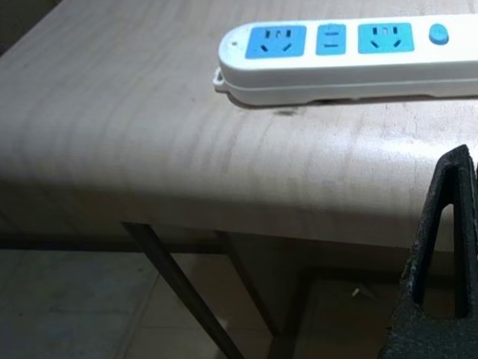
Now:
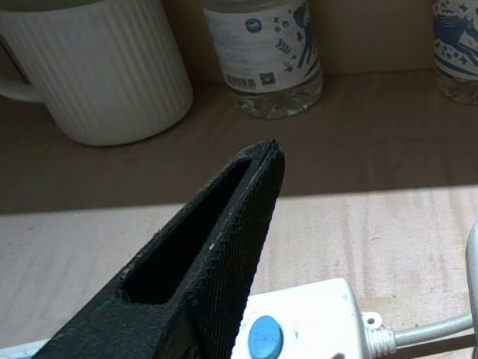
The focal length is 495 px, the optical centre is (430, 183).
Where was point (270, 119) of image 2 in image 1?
out of view
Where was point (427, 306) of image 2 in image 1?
out of view
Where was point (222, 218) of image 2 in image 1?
on the gripper
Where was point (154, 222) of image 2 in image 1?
out of view
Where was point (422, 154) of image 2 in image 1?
out of view
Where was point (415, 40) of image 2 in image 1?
out of view
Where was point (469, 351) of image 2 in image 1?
out of view
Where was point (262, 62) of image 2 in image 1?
out of view
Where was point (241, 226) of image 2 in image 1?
on the gripper
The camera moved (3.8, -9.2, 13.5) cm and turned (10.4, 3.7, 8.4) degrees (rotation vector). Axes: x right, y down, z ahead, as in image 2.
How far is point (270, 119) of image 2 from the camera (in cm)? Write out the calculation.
Same point in image 1: out of view, so can't triangulate
Depth by eye ≈ 35.8 cm
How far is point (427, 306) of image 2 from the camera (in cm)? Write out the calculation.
Same point in image 1: out of view, so can't triangulate
Depth by eye ≈ 22.7 cm
